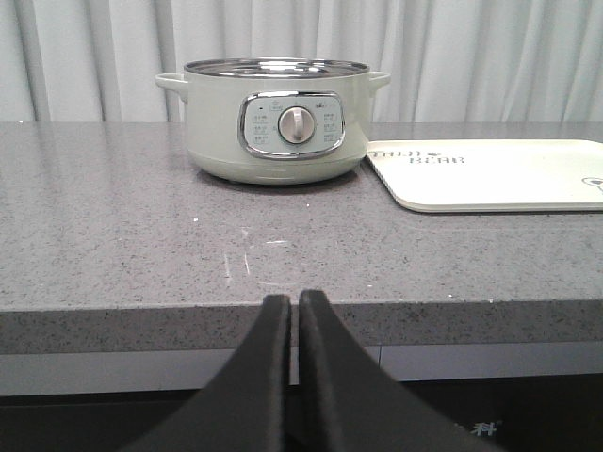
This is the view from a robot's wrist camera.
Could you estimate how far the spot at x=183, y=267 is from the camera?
Somewhere near 390 millimeters.

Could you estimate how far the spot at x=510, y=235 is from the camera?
Somewhere near 449 millimeters.

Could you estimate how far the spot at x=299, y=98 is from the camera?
Somewhere near 502 millimeters.

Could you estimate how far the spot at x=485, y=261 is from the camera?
Somewhere near 403 millimeters.

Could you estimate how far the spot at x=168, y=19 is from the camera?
Somewhere near 873 millimeters.

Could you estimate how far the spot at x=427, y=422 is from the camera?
Somewhere near 64 millimeters.

